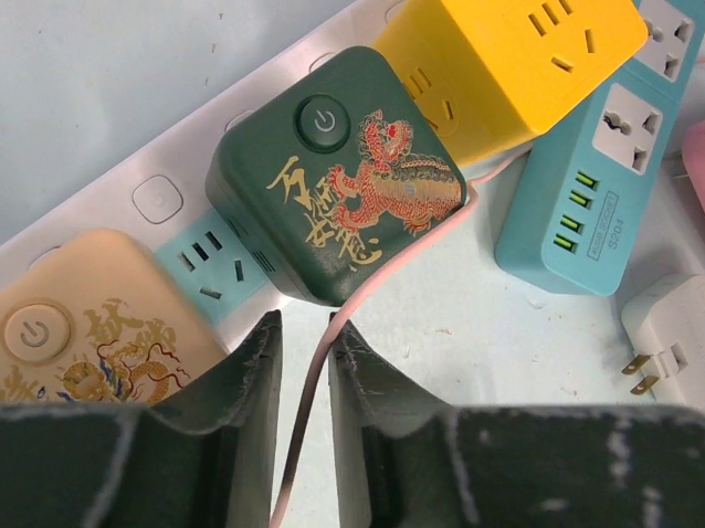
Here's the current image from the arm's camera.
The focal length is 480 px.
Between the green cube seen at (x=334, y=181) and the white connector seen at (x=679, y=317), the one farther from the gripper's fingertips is the white connector.
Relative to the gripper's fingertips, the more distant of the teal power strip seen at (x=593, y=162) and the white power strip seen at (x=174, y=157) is the teal power strip.
